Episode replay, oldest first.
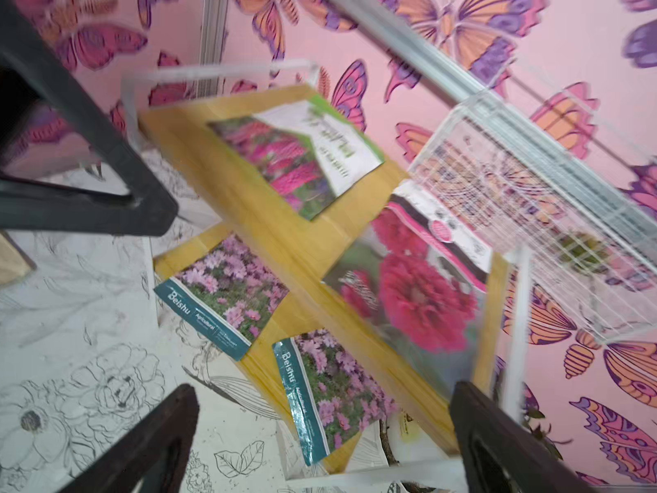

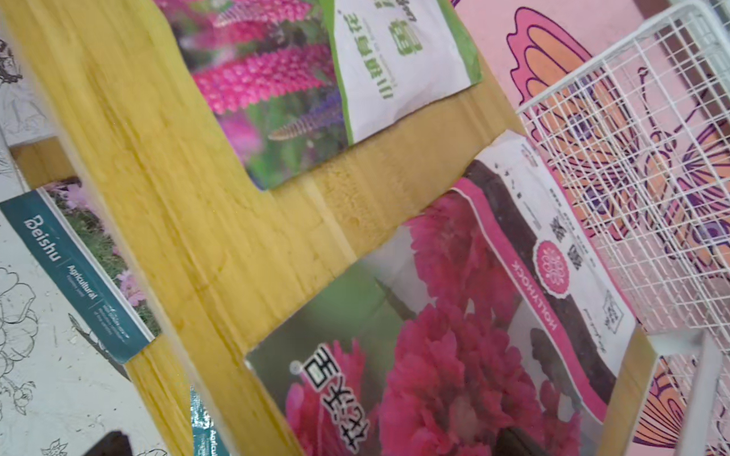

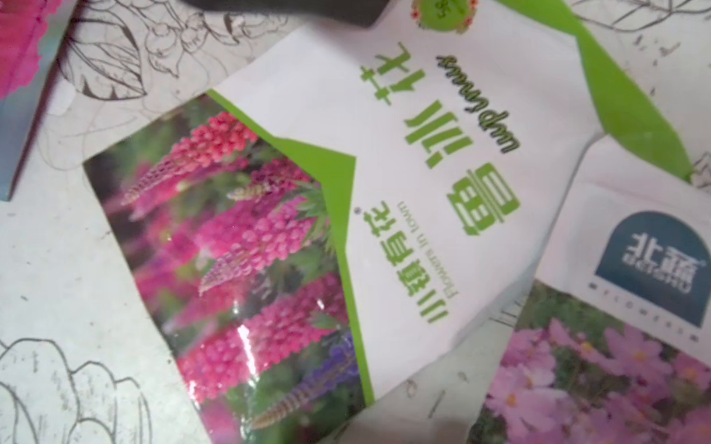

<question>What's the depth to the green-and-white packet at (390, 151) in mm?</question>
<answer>~117 mm</answer>
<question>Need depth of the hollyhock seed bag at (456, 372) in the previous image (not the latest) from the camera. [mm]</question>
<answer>~135 mm</answer>
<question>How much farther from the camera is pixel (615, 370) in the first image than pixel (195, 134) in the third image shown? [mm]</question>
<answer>351 mm</answer>
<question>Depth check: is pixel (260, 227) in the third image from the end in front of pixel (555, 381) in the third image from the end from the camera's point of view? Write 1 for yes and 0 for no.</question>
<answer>1</answer>
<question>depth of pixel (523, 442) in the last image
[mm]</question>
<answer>~94 mm</answer>
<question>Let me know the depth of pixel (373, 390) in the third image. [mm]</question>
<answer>~105 mm</answer>
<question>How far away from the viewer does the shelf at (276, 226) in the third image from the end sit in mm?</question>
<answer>~186 mm</answer>
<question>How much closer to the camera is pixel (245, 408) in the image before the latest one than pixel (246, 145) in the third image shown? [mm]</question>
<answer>27 mm</answer>
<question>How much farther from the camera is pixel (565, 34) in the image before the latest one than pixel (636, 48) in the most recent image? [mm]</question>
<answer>252 mm</answer>
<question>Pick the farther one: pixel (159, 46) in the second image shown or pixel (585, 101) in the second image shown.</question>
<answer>pixel (585, 101) in the second image shown</answer>
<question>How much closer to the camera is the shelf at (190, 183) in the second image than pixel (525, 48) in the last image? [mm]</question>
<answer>23 mm</answer>
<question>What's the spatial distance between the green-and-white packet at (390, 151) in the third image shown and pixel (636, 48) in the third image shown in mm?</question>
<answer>~80 mm</answer>
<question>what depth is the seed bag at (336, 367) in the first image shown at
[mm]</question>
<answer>~322 mm</answer>
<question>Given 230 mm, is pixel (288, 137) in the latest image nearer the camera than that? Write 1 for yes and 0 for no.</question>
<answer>1</answer>
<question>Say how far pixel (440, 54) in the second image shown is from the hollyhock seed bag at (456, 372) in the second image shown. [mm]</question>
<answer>~132 mm</answer>
